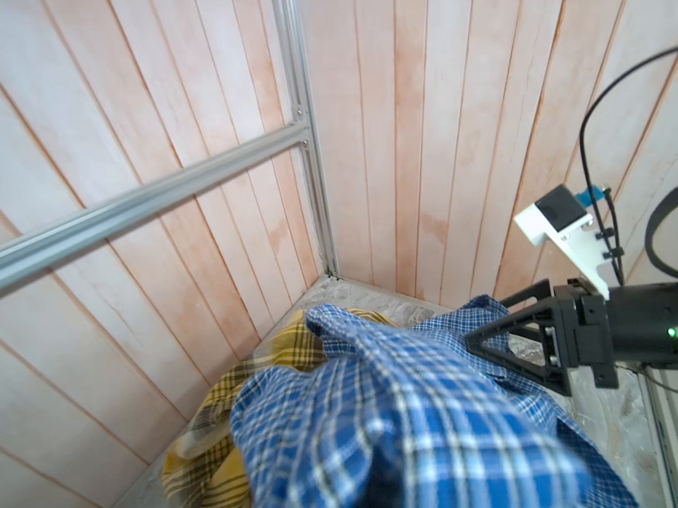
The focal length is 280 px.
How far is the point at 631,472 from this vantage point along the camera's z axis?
1.224 feet

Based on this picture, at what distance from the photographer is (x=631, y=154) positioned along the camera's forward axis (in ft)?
1.30

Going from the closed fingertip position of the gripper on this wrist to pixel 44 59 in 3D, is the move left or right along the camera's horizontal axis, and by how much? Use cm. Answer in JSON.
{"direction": "left", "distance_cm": 32.3}

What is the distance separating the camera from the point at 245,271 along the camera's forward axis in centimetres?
62.1

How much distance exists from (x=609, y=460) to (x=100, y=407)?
2.466 feet

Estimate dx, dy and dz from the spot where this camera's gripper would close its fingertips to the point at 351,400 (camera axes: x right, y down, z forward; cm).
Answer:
(-0.1, -0.7, 0.2)

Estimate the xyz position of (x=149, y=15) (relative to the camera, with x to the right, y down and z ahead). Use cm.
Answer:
(-24.9, -29.6, 40.3)

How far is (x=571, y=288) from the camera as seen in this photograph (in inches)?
9.32

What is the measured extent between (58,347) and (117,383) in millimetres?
98

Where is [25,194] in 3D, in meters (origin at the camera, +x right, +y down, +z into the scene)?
(-0.346, -0.061, 0.341)

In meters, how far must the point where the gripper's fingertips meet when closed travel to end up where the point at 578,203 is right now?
0.24

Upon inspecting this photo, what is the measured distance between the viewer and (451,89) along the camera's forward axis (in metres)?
0.47

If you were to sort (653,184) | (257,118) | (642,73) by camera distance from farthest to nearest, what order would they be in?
(257,118)
(653,184)
(642,73)

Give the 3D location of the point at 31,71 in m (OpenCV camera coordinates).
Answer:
(-0.325, -0.182, 0.331)

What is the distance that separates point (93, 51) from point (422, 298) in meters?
0.74

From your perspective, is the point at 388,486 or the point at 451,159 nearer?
the point at 388,486

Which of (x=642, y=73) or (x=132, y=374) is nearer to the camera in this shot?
(x=642, y=73)

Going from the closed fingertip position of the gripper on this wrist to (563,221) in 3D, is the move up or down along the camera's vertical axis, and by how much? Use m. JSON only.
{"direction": "up", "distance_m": 0.078}

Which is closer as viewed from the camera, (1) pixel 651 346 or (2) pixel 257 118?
(1) pixel 651 346

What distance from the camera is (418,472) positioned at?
0.07 m

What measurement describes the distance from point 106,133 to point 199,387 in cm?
42.8

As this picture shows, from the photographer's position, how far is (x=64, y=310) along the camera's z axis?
0.39 m

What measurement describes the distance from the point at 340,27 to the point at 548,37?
12.96 inches

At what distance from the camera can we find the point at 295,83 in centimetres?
59.8

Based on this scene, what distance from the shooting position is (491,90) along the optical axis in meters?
0.45

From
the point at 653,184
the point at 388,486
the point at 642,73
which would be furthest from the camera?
the point at 653,184

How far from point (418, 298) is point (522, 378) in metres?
0.54
